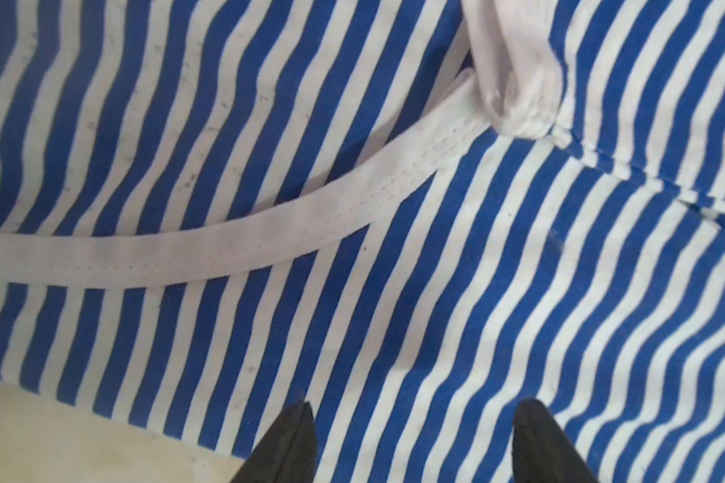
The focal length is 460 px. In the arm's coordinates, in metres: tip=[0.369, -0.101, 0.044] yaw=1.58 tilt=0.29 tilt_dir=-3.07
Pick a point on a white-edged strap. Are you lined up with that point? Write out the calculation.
White-edged strap: pixel (110, 263)
Where the gripper would land: (406, 349)
Offset right in the image ~ -0.079 m
Offset up in the image ~ 0.024 m
Image right, in the arm's axes = (cos(yaw), sin(yaw)) = (cos(1.58), sin(1.58)) = (-0.009, 1.000)
Image up, in the arm's axes = (-sin(yaw), cos(yaw)) = (-1.000, -0.009)
Move = offset right * image right + offset up * image up = -0.079 * (-0.009, 1.000) + 0.024 * (-1.000, -0.009) = (-0.023, -0.079) m
Goal = tip + move = (0.369, -0.101) + (-0.023, -0.079) = (0.346, -0.180) m
Distance to move = sqrt((-0.023)**2 + (-0.079)**2) = 0.082 m
Lined up (within 0.02 m)? 0.082 >= 0.02, so no
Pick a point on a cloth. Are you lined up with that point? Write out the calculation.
Cloth: pixel (173, 0)
Where the gripper would land: (406, 349)
Offset right in the image ~ -0.055 m
Offset up in the image ~ 0.086 m
Image right, in the arm's axes = (cos(yaw), sin(yaw)) = (cos(1.58), sin(1.58)) = (-0.009, 1.000)
Image up, in the arm's axes = (-sin(yaw), cos(yaw)) = (-1.000, -0.009)
Move = offset right * image right + offset up * image up = -0.055 * (-0.009, 1.000) + 0.086 * (-1.000, -0.009) = (-0.086, -0.056) m
Goal = tip + move = (0.369, -0.101) + (-0.086, -0.056) = (0.283, -0.157) m
Distance to move = sqrt((-0.086)**2 + (-0.056)**2) = 0.103 m
Lined up (within 0.02 m)? 0.103 >= 0.02, so no
